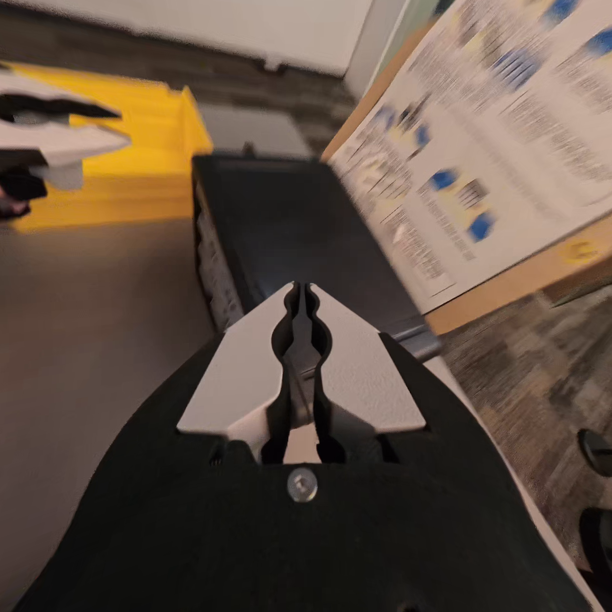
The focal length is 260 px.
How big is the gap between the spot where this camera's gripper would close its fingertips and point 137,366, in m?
0.300

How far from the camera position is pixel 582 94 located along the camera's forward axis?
0.757 ft

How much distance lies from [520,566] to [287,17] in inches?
135.52

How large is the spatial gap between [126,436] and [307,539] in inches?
1.91

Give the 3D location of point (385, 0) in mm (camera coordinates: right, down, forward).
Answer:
(730, -2806, 2356)

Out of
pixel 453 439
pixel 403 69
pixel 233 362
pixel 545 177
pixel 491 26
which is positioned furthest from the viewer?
pixel 403 69

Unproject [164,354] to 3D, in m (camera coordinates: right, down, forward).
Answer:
(-0.194, 0.067, 0.353)

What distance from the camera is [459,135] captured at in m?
0.292

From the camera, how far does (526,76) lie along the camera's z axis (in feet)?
0.832

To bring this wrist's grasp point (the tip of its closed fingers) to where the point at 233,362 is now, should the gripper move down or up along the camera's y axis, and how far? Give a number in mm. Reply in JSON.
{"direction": "down", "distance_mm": 31}

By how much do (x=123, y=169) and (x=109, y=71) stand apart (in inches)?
79.87

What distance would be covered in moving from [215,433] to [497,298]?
325 mm

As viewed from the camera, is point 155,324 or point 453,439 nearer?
point 453,439

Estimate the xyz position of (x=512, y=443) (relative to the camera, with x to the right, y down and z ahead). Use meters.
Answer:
(1.089, 0.724, 1.355)

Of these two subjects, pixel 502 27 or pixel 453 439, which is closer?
pixel 453 439

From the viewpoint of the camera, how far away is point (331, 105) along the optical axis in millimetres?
2541

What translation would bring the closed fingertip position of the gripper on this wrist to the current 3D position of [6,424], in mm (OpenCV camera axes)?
(-315, 138, 118)

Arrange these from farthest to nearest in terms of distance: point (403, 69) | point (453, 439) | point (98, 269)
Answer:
1. point (98, 269)
2. point (403, 69)
3. point (453, 439)

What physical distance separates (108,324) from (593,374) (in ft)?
9.397

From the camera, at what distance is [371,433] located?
0.209 feet

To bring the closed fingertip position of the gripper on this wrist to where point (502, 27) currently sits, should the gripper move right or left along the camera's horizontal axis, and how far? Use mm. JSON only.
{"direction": "right", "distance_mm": 203}

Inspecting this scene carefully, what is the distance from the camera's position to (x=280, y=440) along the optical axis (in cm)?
33.5

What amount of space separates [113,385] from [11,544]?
0.149m

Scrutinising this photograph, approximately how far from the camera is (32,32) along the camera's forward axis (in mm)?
1633

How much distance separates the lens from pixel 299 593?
0.038 meters

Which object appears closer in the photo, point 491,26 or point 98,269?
point 491,26

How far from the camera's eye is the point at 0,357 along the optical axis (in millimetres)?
295
